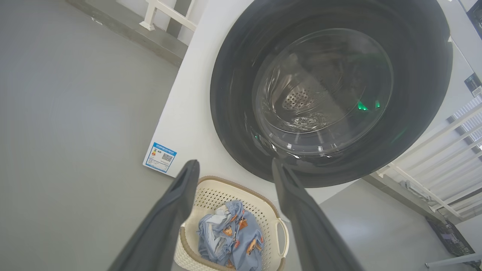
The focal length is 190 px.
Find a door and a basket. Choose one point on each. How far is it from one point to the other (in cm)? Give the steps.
Door: at (233, 75), depth: about 36.1 cm
Basket: at (241, 192), depth: about 57.1 cm
Difference across the image: about 29.2 cm
Depth difference = 57.1 - 36.1 = 21.0 cm
Straight-line distance = sqrt(difference across the image^2 + depth difference^2) = sqrt(29.2^2 + 21.0^2) = 36.0 cm
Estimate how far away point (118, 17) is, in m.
0.996
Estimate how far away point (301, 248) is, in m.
0.070
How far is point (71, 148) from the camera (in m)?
0.491
